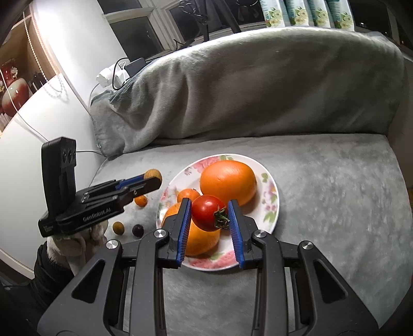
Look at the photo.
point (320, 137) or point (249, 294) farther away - point (320, 137)
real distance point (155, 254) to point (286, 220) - 7.0 inches
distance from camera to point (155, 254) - 2.6 inches
